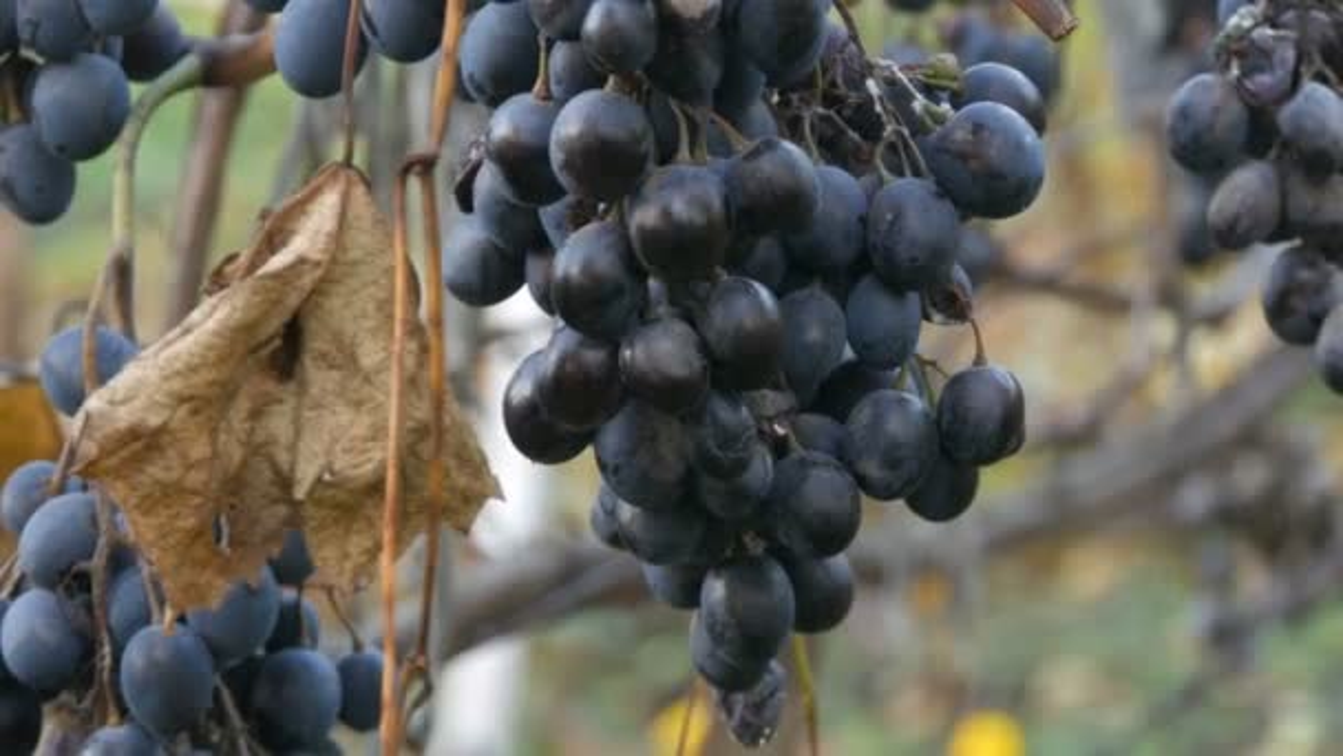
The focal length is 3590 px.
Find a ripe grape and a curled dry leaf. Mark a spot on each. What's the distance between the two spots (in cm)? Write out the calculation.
Ripe grape: pixel (988, 160), depth ≈ 53.2 cm
Curled dry leaf: pixel (279, 407), depth ≈ 54.7 cm
Difference in the image plane ≈ 11.3 cm
Depth difference = 54.7 - 53.2 = 1.5 cm
Distance = √(difference in the image plane² + depth difference²) = √(11.3² + 1.5²) = 11.4 cm
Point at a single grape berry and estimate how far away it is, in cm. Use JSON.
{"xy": [981, 416], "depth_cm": 53.3}
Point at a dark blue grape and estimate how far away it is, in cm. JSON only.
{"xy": [597, 281], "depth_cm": 49.7}
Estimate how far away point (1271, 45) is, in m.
0.609
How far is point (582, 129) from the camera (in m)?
0.493
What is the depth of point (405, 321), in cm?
53.7
